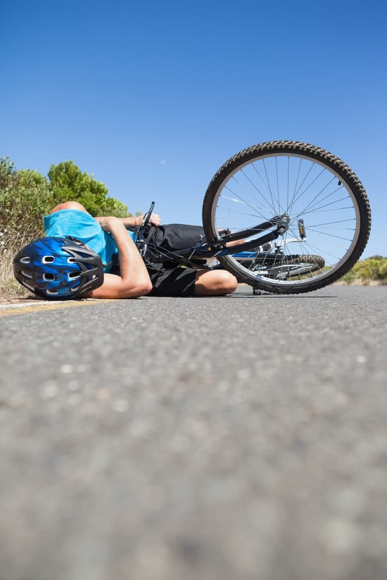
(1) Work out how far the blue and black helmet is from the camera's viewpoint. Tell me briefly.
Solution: Estimated at 160.9 centimetres.
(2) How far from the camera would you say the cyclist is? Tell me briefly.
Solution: Maybe 194.5 centimetres.
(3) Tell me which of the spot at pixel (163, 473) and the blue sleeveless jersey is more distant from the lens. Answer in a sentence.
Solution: The blue sleeveless jersey is farther.
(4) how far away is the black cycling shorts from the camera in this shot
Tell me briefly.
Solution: 207.0 centimetres from the camera.
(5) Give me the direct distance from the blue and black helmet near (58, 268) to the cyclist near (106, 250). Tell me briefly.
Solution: Close to 35.6 centimetres.
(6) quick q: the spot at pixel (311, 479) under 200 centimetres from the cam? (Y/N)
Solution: Y.
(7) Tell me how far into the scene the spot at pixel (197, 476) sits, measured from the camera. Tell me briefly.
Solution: About 68.3 centimetres.
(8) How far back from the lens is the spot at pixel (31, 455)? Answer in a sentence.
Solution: It's roughly 70.4 centimetres from the lens.
